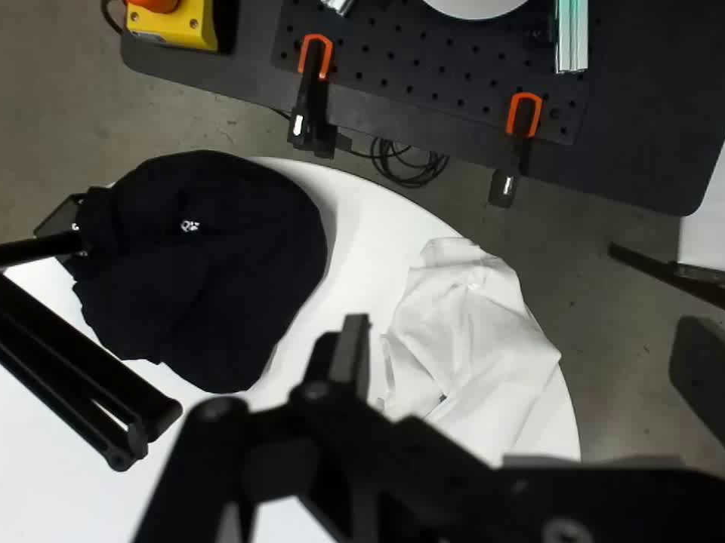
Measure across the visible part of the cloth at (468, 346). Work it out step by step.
True span ≈ 20.0 cm
Opposite edges: (395, 313), (548, 383)
Span in pixels = sqrt((548 - 395)^2 + (383 - 313)^2) = 168 px
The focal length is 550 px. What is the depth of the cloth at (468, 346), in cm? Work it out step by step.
Distance = focal length * true span / span in pixels = 550 * 20.0 / 168 = 65.5 cm
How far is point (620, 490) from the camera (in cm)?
9.1
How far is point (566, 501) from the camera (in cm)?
8.1
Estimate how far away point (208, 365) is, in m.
0.69
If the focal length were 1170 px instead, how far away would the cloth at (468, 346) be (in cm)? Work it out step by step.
Distance = focal length * true span / span in pixels = 1170 * 20.0 / 168 = 139.3 cm
